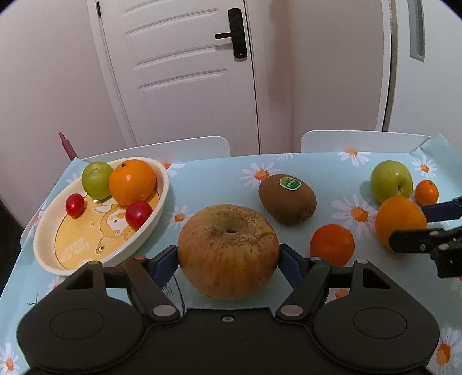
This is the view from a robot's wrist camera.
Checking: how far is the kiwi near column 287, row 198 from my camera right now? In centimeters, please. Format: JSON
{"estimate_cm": 19.2}
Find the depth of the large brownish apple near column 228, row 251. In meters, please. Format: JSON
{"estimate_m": 0.119}
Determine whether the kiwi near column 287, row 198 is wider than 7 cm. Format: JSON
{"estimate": false}
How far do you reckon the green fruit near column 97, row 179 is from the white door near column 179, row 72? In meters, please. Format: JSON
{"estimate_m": 0.976}
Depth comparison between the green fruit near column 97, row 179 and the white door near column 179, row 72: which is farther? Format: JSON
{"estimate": "white door"}
